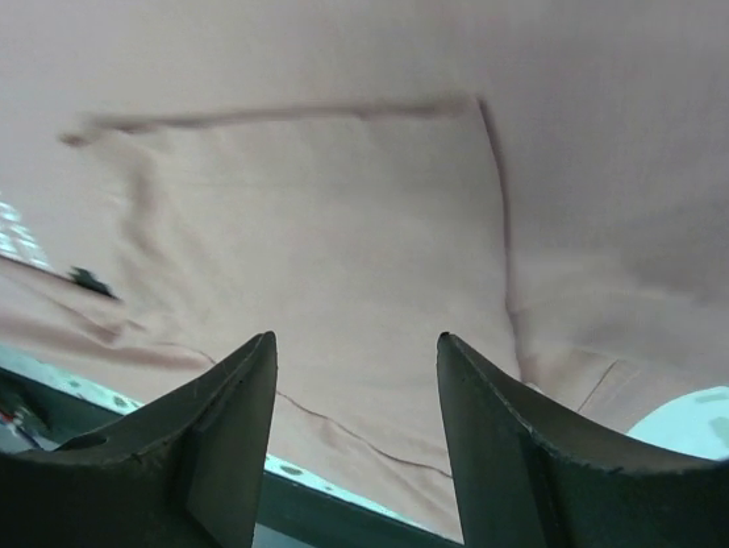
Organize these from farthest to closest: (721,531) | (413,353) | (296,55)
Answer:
(413,353) → (296,55) → (721,531)

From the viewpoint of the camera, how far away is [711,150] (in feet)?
0.440

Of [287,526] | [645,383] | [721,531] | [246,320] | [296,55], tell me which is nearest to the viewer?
[721,531]

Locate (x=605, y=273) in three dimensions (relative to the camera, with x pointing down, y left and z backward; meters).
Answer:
(0.000, -0.079, -0.170)

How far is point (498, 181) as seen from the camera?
0.533 ft

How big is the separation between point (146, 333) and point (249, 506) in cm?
23.7

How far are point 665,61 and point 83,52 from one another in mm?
188

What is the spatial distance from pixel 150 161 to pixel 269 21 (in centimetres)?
9.0

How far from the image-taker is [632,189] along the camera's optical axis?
148 mm

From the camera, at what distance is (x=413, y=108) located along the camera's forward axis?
15.7cm

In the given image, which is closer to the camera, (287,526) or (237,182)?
(237,182)

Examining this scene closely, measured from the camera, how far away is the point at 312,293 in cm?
23.3

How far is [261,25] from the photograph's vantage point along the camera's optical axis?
0.515ft

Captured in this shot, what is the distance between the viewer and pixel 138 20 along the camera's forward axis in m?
0.169

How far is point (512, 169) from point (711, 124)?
51 mm

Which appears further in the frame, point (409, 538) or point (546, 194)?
point (409, 538)

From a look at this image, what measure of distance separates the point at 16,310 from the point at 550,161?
38.7 centimetres

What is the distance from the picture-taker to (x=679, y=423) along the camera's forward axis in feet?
0.665

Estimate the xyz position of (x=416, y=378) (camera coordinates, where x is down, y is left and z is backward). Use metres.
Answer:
(0.050, -0.025, -0.248)

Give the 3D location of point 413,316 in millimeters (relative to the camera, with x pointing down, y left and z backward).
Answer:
(18, -21, -219)

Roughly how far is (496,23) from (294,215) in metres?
0.104

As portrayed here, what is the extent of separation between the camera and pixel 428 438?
0.279 meters

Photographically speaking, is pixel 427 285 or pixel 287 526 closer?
pixel 427 285
